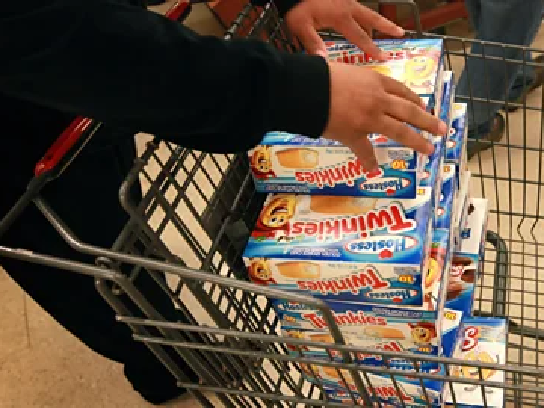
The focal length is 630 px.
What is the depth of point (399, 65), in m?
0.916
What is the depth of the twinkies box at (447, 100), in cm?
97.2
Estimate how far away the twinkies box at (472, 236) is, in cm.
114.7
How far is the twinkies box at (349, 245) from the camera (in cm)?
77.8
